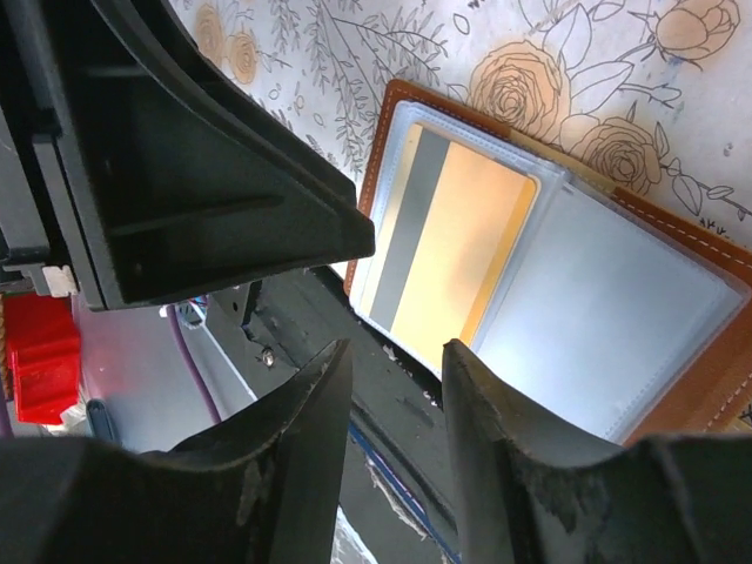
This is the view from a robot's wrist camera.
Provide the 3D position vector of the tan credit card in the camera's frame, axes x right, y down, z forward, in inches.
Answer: (0.9, -1.2, 7.1)
